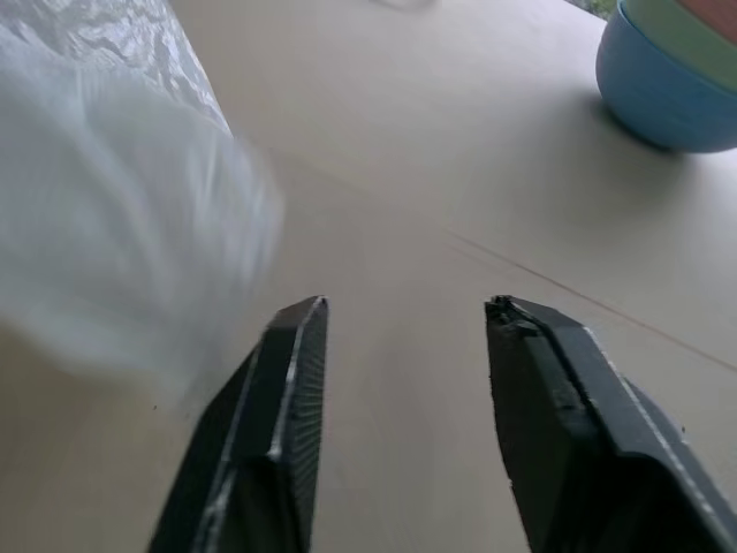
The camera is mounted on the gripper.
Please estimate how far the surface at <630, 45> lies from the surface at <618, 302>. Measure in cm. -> 15.0 cm.
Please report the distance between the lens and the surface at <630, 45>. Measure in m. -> 0.239 m.
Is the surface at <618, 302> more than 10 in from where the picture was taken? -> No.
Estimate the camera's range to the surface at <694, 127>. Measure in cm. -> 25.3 cm.
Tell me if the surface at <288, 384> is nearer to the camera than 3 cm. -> No.
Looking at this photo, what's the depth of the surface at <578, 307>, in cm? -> 17.5 cm.
